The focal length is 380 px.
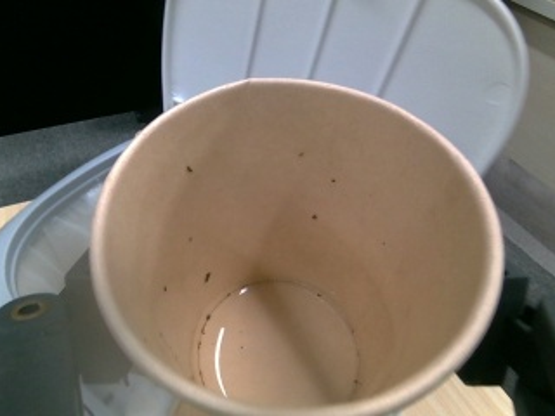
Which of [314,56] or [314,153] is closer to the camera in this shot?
[314,153]

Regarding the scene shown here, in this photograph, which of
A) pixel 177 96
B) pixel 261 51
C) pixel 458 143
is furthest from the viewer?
pixel 177 96

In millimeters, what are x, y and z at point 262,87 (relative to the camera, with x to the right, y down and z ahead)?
(-4, -29, 92)

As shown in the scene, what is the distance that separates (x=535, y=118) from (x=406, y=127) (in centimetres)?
160.9

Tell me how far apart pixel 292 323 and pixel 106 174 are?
0.146 meters

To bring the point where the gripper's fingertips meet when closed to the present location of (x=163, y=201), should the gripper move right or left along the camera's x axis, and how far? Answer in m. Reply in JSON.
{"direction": "left", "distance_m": 0.025}

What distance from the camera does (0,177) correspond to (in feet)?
4.434

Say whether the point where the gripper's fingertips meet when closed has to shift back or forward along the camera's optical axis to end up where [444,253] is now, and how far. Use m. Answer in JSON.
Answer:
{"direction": "back", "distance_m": 0.030}

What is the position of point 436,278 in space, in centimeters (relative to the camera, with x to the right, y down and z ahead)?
(3.4, 1.5, 8.5)

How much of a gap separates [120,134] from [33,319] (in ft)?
5.724

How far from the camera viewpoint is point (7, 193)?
1.312 meters

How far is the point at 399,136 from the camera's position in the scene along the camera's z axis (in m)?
0.089

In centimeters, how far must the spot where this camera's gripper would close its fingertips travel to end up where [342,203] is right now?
2.2

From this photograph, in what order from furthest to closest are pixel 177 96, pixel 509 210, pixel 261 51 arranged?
pixel 509 210 > pixel 177 96 > pixel 261 51

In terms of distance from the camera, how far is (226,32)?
0.192 meters

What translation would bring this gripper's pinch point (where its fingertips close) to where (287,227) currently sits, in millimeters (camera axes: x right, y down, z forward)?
(5, 1, 21)

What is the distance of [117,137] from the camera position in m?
1.613

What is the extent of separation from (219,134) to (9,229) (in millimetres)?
142

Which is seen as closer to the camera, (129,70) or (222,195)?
(222,195)

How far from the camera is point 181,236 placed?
0.329 ft

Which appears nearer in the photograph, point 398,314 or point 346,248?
point 398,314

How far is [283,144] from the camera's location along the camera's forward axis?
0.104 metres

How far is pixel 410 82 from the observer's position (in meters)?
0.160

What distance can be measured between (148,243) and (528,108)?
1650 millimetres

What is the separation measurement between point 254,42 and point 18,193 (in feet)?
4.880

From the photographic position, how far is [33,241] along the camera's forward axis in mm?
187

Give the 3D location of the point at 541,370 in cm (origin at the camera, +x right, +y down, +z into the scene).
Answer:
(4.4, 2.7, 6.7)
